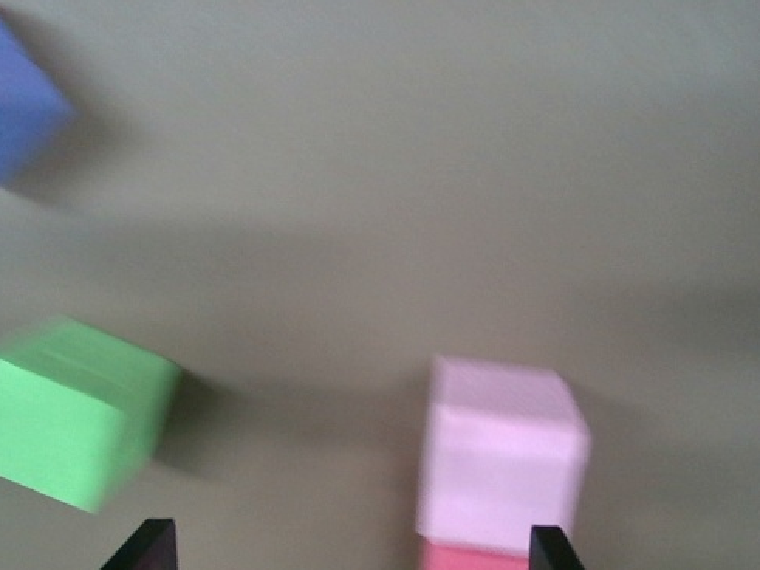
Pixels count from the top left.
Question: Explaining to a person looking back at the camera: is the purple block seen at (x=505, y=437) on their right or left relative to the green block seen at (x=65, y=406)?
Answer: left

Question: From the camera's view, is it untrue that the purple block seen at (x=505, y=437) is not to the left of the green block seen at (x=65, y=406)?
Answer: no

